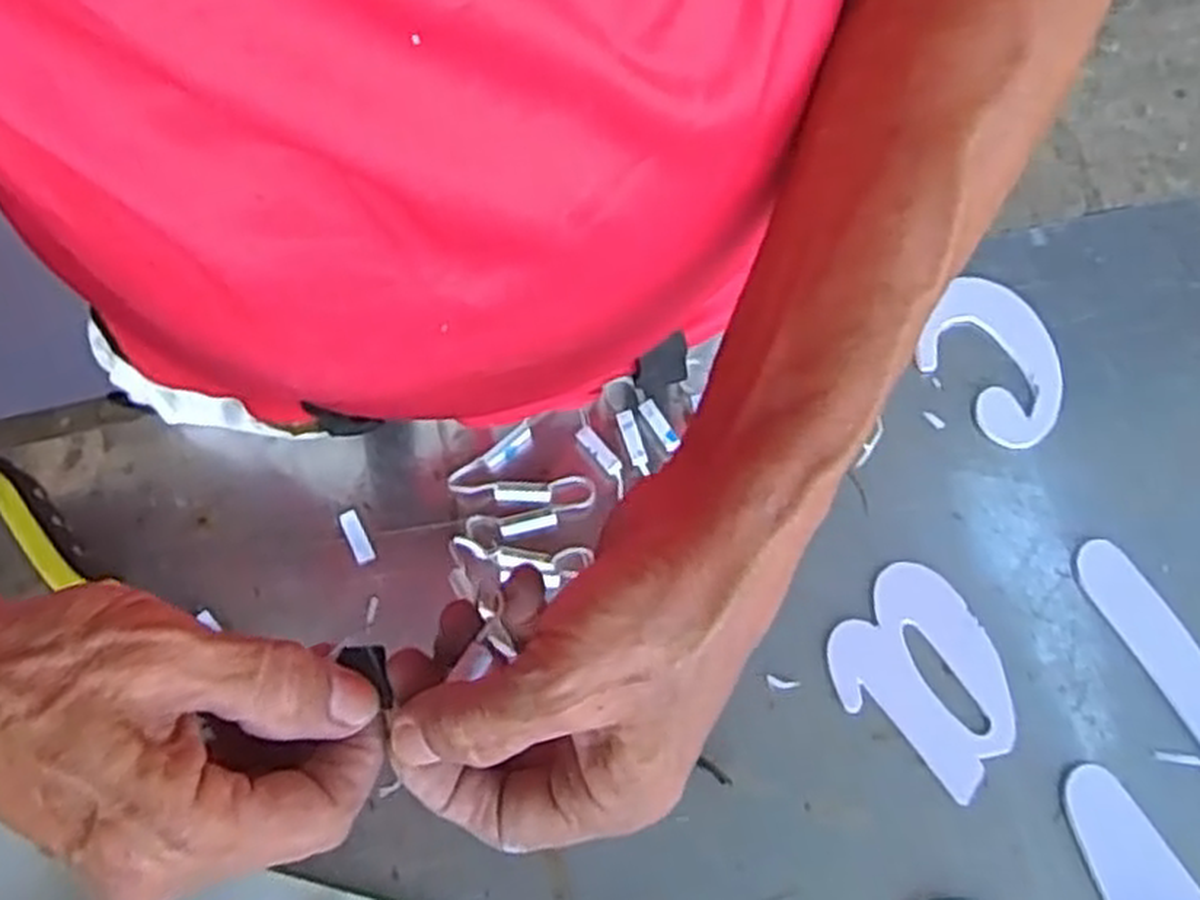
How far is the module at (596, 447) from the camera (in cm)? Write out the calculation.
Opposite edges: (579, 429), (620, 476)
True span ≈ 2.9 cm
Span in the image = sqrt((620 - 579)^2 + (476 - 429)^2) = 62 px
Focal length ≈ 1000 px
Depth = focal length * true span / span in the image = 1000 * 2.9 / 62 = 46.8 cm
